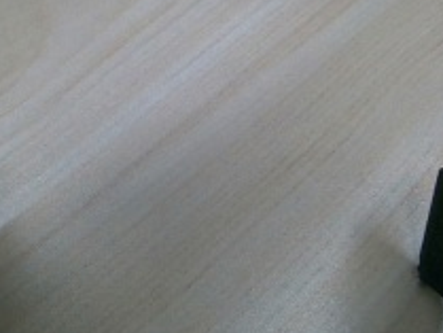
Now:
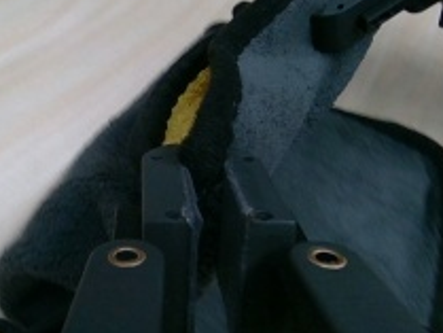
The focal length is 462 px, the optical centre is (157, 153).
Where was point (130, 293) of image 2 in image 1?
on the gripper
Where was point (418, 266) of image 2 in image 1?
out of view
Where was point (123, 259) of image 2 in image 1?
on the gripper
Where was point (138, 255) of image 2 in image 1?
on the gripper
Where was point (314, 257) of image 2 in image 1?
on the gripper
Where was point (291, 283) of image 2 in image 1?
on the gripper
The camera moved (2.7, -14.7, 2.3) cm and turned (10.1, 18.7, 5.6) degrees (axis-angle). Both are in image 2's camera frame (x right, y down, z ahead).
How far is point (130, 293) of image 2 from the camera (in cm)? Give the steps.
Match in image 1: it moves with the camera, so can't triangulate
Depth ≈ 6.1 cm
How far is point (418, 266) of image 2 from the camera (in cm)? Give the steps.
Match in image 1: out of view, so can't triangulate
Depth ≈ 22.4 cm
